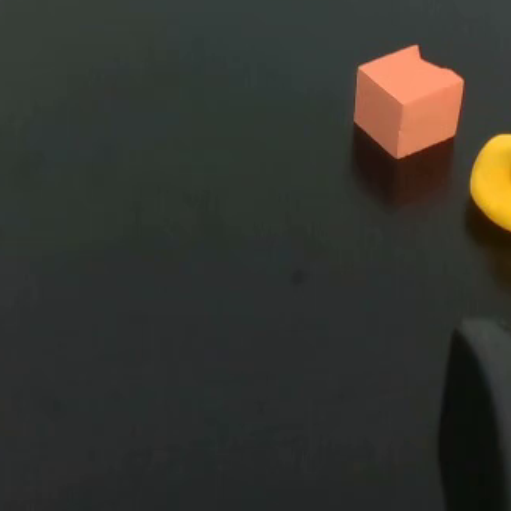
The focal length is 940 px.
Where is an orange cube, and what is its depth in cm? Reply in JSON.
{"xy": [408, 98], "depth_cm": 47.5}
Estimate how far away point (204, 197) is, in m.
0.479
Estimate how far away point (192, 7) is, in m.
0.623
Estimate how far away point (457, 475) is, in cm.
10.9
